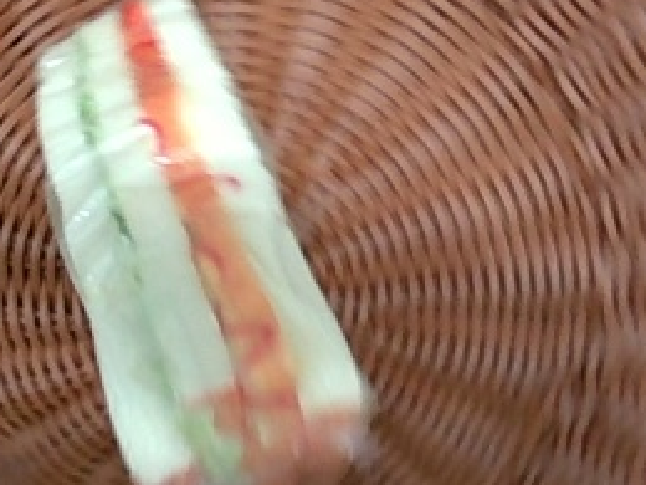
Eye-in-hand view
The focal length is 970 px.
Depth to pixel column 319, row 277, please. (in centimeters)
Approx. 29.5 cm.
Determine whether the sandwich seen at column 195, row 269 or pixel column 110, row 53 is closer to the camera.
The sandwich seen at column 195, row 269.
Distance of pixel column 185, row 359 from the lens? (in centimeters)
Approx. 18.3 cm.
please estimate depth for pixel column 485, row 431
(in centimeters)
Approx. 30.5 cm.
